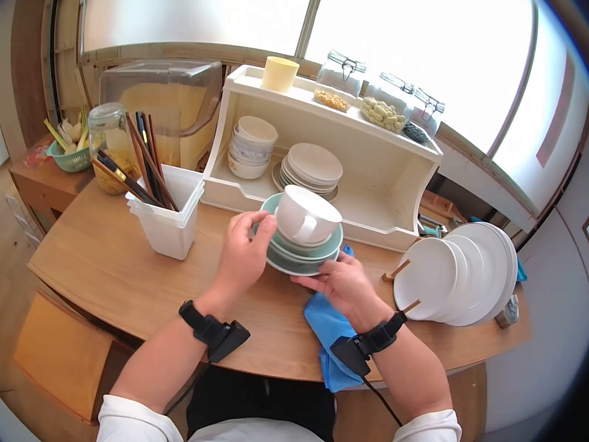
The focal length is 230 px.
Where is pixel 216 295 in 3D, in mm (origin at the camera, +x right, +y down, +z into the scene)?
(-95, 93, 259)

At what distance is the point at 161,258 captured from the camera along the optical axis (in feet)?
1.23

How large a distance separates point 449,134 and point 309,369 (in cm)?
81.8

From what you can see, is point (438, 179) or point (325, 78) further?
point (438, 179)

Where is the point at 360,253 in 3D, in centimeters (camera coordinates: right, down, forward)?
(16.5, 8.0, 54.8)

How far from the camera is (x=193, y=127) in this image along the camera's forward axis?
45.7 centimetres

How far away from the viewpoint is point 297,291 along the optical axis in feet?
1.38

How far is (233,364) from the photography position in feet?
1.01

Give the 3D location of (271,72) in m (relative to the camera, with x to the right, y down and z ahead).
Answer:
(-0.042, -0.327, 0.423)

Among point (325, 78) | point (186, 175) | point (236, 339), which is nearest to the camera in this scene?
point (236, 339)

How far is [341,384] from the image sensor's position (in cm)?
30.4

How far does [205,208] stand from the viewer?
50.3 cm

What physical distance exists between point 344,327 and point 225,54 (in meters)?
0.74

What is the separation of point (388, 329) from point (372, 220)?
0.38 m

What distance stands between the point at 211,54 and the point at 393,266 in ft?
2.56

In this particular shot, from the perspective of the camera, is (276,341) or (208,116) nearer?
(276,341)

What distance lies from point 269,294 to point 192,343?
7.45 inches

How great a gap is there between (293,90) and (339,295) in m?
0.46

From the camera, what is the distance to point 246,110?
0.60m

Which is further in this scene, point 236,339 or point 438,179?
point 438,179

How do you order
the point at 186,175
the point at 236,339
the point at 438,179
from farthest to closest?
the point at 438,179
the point at 186,175
the point at 236,339

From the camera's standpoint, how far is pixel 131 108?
1.435 ft

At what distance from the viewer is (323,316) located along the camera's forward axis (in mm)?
376
